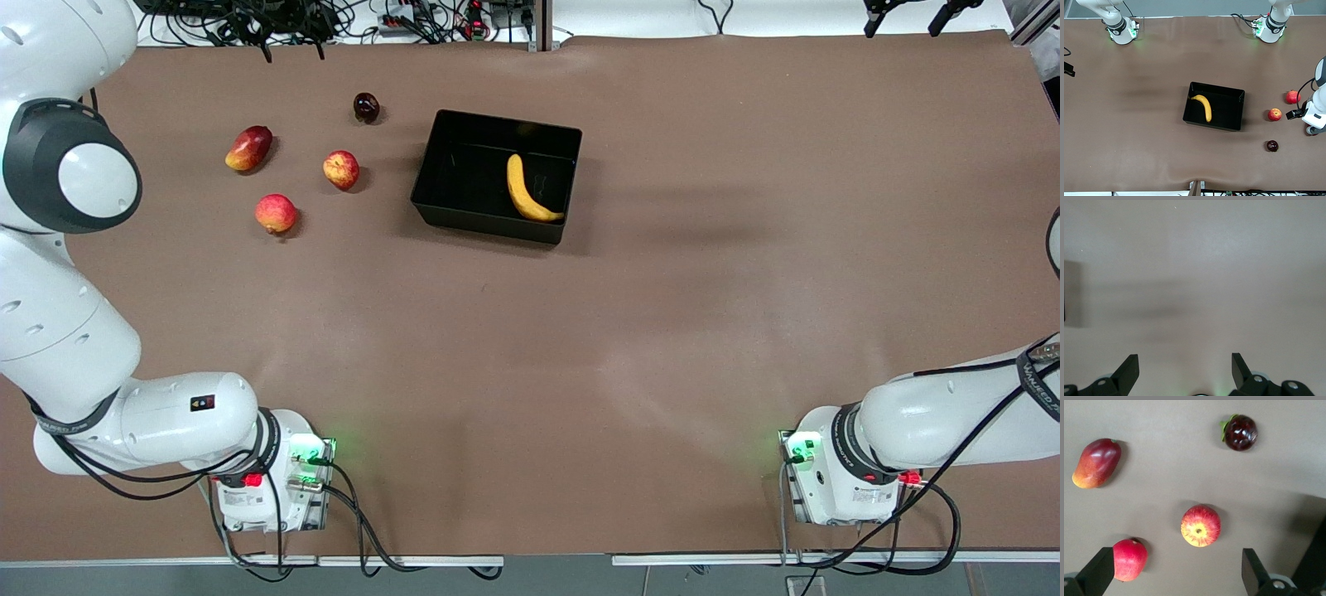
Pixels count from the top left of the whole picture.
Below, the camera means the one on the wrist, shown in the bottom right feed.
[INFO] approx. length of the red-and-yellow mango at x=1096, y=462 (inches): 4.3
